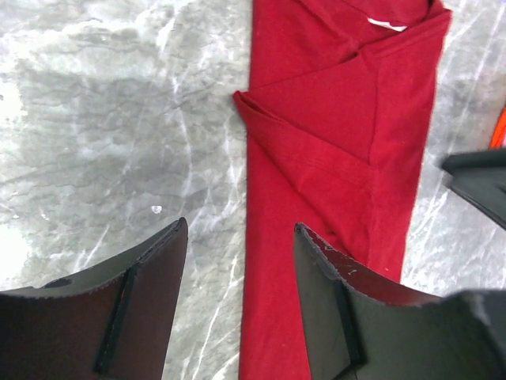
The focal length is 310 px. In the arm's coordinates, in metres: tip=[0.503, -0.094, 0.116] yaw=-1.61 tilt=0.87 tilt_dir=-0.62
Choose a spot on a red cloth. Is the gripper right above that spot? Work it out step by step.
Red cloth: pixel (334, 108)
Spot straight below the gripper: (174, 194)
Gap right in the image ≈ 0.147 m
Gap up in the image ≈ 0.068 m
Image right, in the arm's axes = (cos(yaw), sin(yaw)) = (cos(-1.61), sin(-1.61)) = (-0.039, -0.999)
Image up, in the arm's axes = (-sin(yaw), cos(yaw)) = (0.999, -0.039)
Move = gap right · image right + gap up · image up = 0.147 · (-0.039, -0.999) + 0.068 · (0.999, -0.039) = (0.062, -0.150) m
Goal = tip + move = (0.503, -0.094) + (0.062, -0.150) = (0.565, -0.244) m
Length of the move = √(0.062² + (-0.150)²) = 0.162 m
Lined up (within 0.02 m)? 0.162 ≥ 0.02, so no
